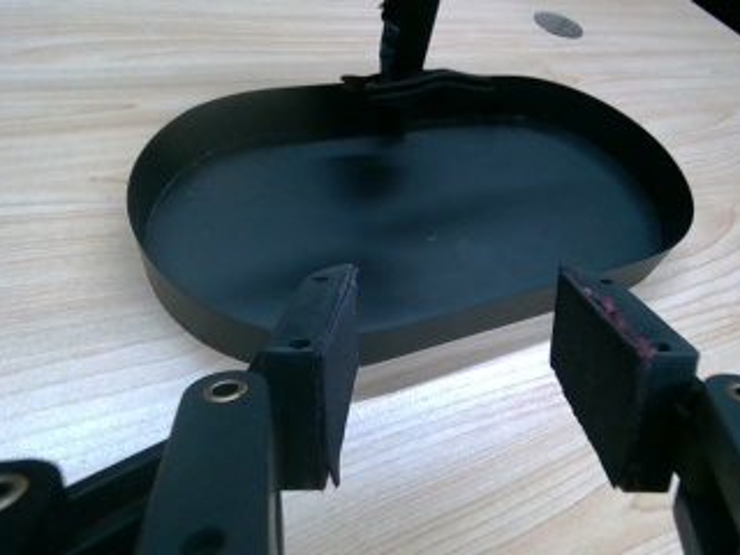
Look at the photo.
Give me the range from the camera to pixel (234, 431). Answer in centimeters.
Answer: Around 6 centimeters
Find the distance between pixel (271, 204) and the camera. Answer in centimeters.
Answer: Around 25 centimeters
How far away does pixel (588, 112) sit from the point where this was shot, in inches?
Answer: Around 13 inches
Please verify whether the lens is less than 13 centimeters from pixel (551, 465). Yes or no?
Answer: No
